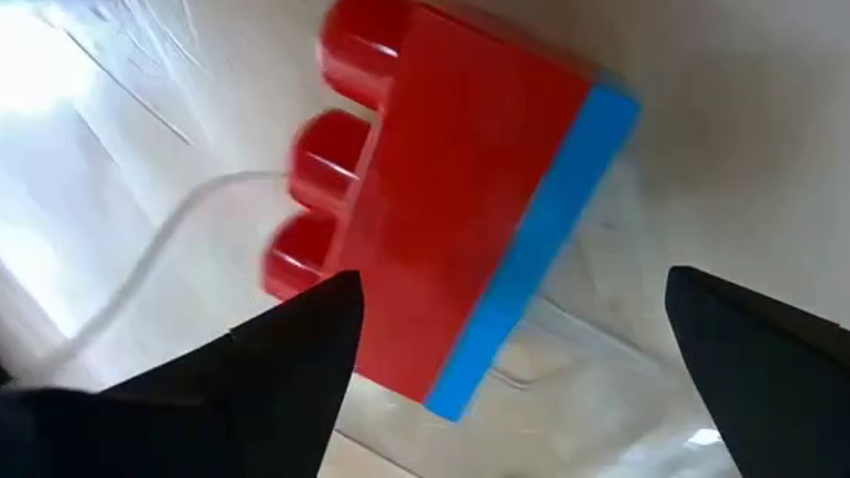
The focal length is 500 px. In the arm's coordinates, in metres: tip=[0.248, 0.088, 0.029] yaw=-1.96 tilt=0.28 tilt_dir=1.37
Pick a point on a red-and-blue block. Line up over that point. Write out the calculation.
Red-and-blue block: pixel (457, 245)
Going straight down, the gripper lands at: (528, 271)
Error right in the image ≈ -0.016 m
Error up in the image ≈ 0.005 m
Image right, in the arm's axes = (cos(yaw), sin(yaw)) = (cos(-1.96), sin(-1.96)) = (-0.379, -0.925)
Image up, in the arm's axes = (-sin(yaw), cos(yaw)) = (0.925, -0.379)
Move = error right × image right + error up × image up = -0.016 × (-0.379, -0.925) + 0.005 × (0.925, -0.379) = (0.011, 0.013) m
New position = tip + move = (0.248, 0.088) + (0.011, 0.013) = (0.259, 0.101) m
Length of the move = √(0.011² + 0.013²) = 0.017 m
Lined up before the move (within 0.02 m)? 0.017 < 0.02, so yes
